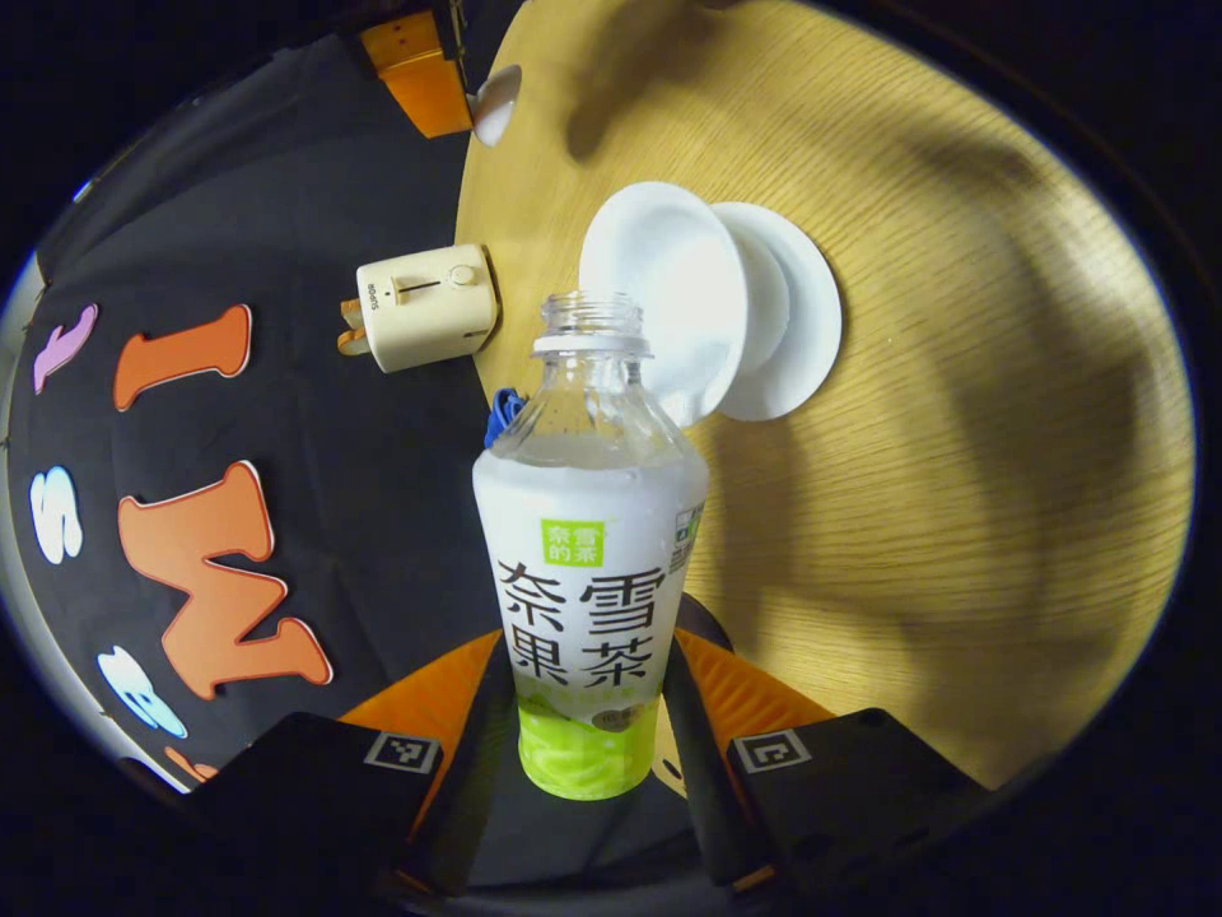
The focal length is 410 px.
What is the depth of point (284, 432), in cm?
51.2
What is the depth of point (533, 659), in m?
0.102
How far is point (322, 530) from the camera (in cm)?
50.8
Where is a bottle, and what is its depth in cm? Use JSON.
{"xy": [591, 473], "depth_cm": 8.4}
